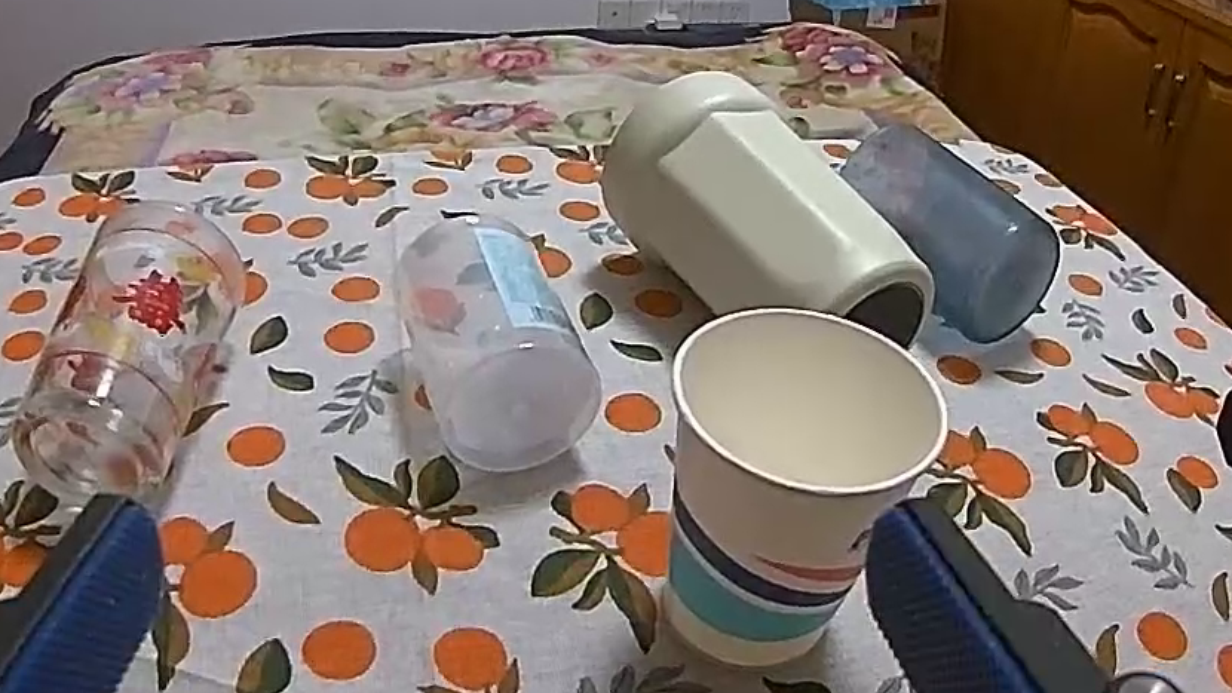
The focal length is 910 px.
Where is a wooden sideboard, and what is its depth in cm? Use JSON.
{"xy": [1195, 83], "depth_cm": 124.6}
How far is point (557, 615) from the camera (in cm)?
25.2
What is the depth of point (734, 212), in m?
0.336
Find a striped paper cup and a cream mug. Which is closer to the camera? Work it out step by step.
Striped paper cup: pixel (787, 491), depth ~ 18.8 cm
Cream mug: pixel (765, 202), depth ~ 33.2 cm
Depths: 18.8 < 33.2
Closer: striped paper cup
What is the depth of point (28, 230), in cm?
43.1
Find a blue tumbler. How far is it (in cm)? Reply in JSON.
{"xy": [965, 224], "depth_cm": 35.9}
